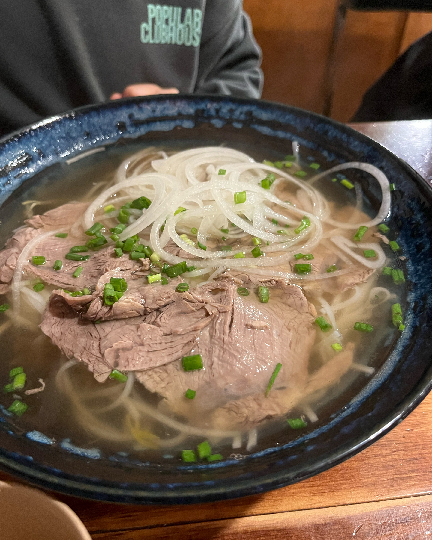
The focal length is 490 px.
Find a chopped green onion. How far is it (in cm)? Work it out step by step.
Position in the image: (273, 378)
Edge pixels: (265, 396), (279, 362)
Size in pixels = √((279 - 265)² + (396 - 362)²) = 37 px
True size ≈ 1.8 cm
Depth = focal length × true size / size in pixels = 490 × 1.8 / 37 = 23.8 cm
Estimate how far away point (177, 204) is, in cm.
29.8
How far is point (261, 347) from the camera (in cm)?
24.4
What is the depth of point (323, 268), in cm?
28.1
